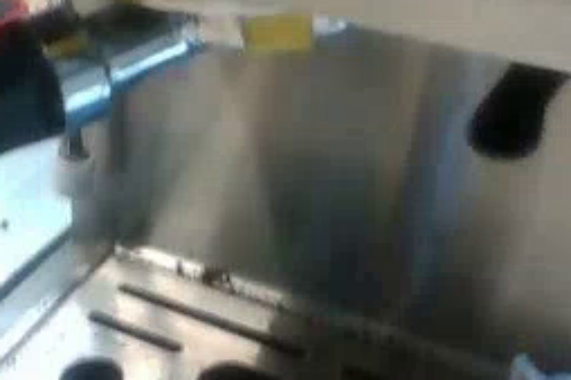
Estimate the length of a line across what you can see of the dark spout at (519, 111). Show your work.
Real span ≈ 1.3 cm
Opposite edges: (486, 96), (545, 124)
Apparent span = √((545 - 486)² + (124 - 96)²) = 65 px
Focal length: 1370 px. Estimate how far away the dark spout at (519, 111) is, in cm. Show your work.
Distance from the camera = focal length · real span / apparent span = 1370 · 1.3 / 65 = 27.4 cm
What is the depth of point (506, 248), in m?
0.373
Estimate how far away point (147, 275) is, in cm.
44.0
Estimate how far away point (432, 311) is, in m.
0.398
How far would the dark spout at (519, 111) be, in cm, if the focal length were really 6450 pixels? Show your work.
Distance from the camera = focal length · real span / apparent span = 6450 · 1.3 / 65 = 129.0 cm
